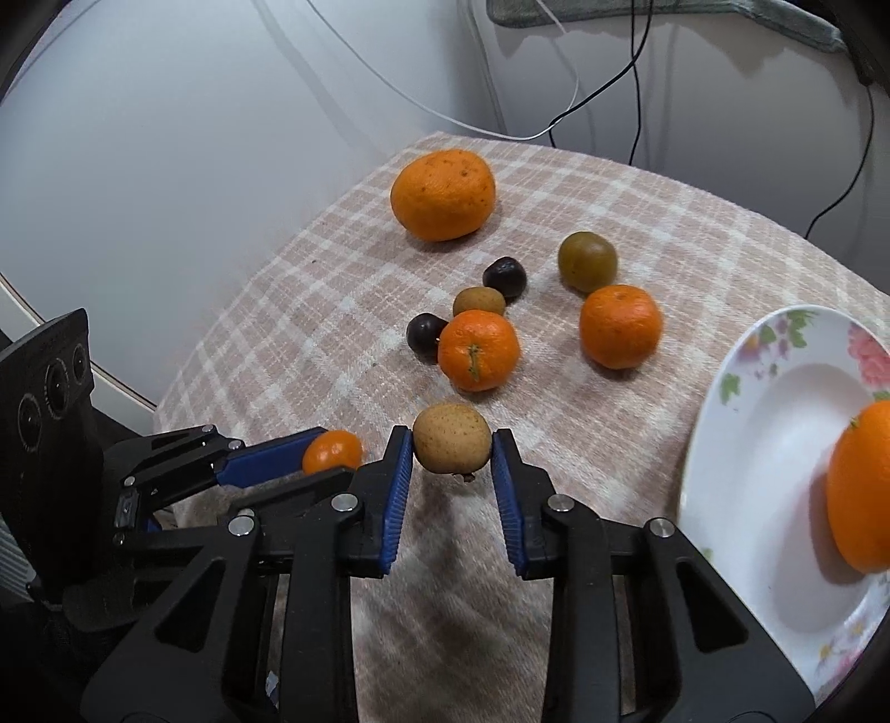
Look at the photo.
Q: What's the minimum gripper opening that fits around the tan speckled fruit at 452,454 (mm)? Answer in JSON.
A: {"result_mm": 28}
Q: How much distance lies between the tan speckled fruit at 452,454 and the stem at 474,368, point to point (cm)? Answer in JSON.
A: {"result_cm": 4.4}
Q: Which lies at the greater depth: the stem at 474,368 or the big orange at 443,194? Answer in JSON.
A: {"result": "big orange"}
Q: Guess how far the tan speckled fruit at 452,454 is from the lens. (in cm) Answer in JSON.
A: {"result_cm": 10.8}
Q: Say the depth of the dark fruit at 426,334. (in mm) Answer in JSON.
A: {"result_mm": 173}
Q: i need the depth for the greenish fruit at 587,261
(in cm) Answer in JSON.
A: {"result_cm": 16.0}
